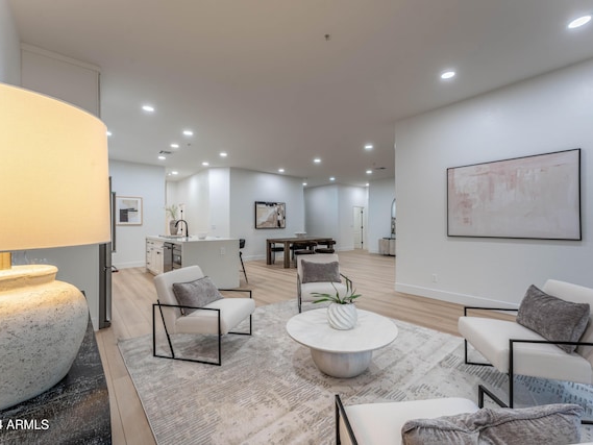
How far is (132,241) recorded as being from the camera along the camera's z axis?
7.84 m

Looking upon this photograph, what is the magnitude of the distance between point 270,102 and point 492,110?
10.2 ft

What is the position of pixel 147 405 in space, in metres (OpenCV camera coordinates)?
(-1.05, 1.29, 2.00)

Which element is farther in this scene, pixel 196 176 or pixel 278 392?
pixel 196 176

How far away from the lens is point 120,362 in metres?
2.63

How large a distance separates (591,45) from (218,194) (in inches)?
330

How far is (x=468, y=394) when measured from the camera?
6.56 ft

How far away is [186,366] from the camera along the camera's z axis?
8.23 feet

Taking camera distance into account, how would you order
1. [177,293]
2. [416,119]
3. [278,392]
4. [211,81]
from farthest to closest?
[416,119], [211,81], [177,293], [278,392]

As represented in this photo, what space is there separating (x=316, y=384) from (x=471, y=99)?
4.21 meters

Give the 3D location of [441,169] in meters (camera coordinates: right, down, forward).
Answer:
(2.26, -0.83, 4.21)

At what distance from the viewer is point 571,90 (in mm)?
3088

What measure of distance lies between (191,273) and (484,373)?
9.57ft

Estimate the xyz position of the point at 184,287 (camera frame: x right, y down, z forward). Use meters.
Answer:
(-1.06, 0.62, 2.70)

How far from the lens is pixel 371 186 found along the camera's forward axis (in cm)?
1095

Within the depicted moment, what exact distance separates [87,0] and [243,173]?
667 centimetres

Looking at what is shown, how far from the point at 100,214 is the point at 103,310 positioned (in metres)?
3.27

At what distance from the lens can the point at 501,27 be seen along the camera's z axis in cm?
248

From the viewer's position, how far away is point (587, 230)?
118 inches

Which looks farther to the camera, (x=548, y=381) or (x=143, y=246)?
(x=143, y=246)

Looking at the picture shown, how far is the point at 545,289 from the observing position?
2.30m

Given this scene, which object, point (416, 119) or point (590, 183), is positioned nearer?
point (590, 183)

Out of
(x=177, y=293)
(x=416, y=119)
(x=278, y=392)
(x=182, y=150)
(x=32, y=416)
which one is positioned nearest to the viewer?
(x=32, y=416)
